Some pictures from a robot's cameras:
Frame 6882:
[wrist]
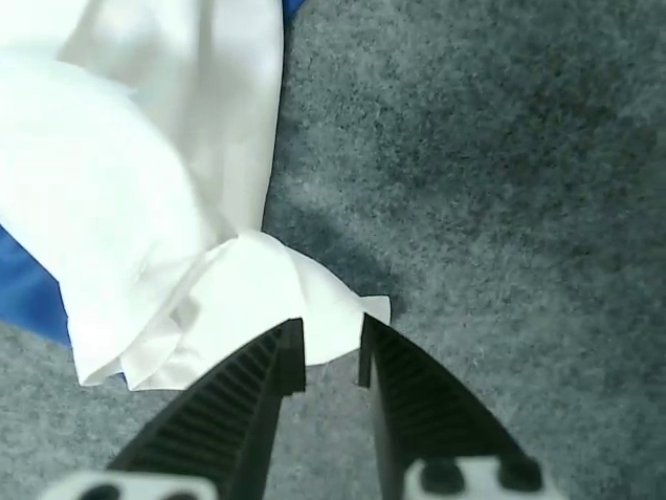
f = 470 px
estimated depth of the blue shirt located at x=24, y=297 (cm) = 18.7
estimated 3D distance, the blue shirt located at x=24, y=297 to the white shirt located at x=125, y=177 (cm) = 9.9
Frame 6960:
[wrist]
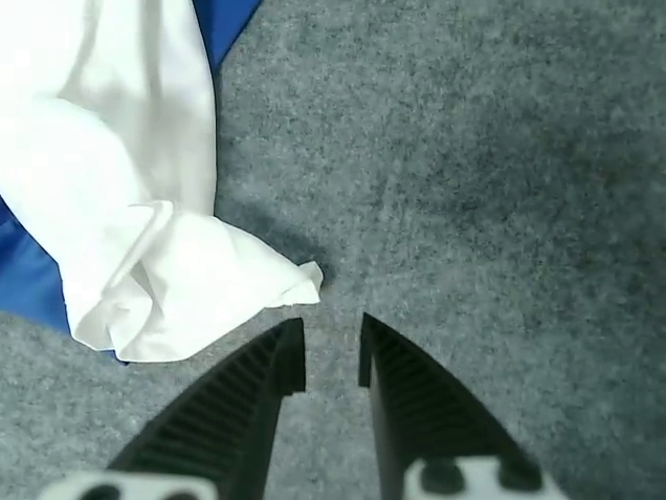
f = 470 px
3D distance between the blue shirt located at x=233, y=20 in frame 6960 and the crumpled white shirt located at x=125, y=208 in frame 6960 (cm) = 10.7
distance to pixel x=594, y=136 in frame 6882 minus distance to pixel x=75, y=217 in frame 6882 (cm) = 4.1
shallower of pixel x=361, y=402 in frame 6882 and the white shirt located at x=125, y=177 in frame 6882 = white shirt located at x=125, y=177 in frame 6882
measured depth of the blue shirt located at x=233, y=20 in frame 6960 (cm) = 22.6
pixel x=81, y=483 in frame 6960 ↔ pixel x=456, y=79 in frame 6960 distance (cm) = 21.2
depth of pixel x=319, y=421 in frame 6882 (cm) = 21.4
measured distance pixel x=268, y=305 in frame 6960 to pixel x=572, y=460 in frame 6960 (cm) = 16.7
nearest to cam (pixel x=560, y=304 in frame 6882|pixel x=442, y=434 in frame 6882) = pixel x=442, y=434 in frame 6882
